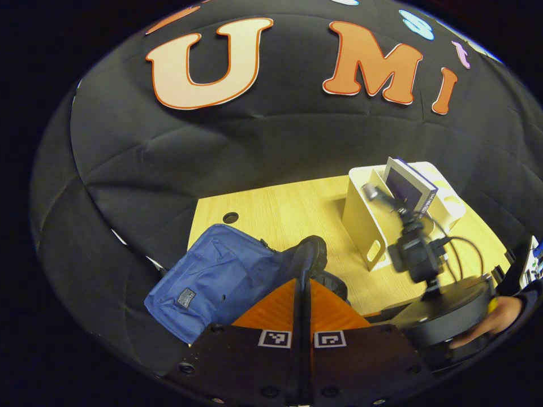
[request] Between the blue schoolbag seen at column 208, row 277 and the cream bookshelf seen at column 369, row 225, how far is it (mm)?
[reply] about 388 millimeters
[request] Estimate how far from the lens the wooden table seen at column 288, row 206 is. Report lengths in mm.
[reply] about 634 millimeters
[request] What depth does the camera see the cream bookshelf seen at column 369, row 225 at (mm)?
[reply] about 378 millimeters
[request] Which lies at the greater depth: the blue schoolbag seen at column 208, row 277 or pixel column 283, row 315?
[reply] the blue schoolbag seen at column 208, row 277
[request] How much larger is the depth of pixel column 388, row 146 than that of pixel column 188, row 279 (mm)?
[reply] about 251 millimeters
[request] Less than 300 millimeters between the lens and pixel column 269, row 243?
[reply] no
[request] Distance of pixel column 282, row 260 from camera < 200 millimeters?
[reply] no
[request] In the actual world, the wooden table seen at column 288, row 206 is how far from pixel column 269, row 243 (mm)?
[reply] about 177 millimeters
